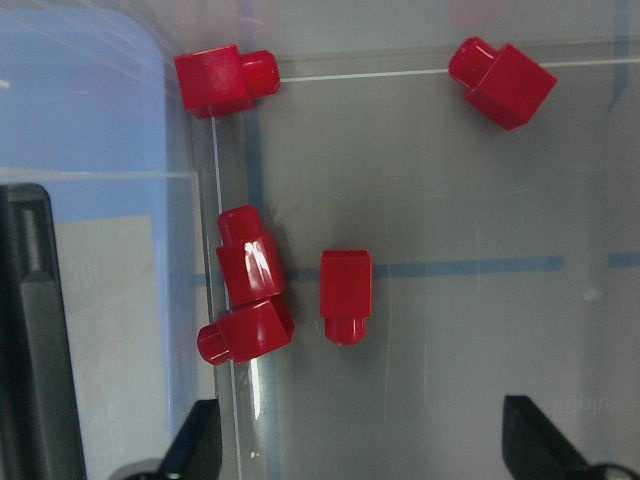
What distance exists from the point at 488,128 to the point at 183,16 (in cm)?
20.9

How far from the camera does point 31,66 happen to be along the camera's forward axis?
0.170 meters

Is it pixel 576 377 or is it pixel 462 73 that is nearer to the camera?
pixel 462 73

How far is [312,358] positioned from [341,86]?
18.5 centimetres

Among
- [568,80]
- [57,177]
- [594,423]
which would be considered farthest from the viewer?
[594,423]

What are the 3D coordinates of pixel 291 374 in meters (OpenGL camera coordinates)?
(-0.022, -0.093, -0.324)

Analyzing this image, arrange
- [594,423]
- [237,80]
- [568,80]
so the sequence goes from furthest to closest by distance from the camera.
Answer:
[594,423], [568,80], [237,80]

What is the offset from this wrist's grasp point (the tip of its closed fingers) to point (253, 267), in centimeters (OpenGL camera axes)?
(-5.4, 4.2, -11.9)

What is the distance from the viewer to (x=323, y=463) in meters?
0.330

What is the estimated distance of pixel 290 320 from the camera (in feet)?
1.009

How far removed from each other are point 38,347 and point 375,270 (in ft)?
0.698

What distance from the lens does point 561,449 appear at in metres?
0.112

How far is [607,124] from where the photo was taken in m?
0.304

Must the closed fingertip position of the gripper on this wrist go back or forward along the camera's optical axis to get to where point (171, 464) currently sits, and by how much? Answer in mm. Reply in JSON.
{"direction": "back", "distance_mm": 49}

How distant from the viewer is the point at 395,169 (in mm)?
311

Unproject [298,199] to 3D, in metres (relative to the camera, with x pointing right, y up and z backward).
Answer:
(-0.016, 0.029, -0.313)

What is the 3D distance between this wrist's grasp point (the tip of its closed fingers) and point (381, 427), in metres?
0.185

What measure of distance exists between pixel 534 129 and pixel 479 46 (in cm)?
7.2

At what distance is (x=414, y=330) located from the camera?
321mm

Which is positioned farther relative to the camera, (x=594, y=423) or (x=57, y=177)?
(x=594, y=423)

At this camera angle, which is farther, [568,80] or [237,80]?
[568,80]

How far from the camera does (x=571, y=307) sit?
0.319 meters

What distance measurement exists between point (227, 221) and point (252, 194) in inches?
1.46

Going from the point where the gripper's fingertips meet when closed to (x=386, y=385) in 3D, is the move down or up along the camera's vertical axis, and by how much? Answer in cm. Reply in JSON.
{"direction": "down", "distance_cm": 4.3}

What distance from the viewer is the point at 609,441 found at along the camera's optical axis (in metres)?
0.327

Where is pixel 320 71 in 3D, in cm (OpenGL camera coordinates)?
(-0.1, 11.2, -30.4)

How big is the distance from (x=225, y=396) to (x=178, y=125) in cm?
18.6
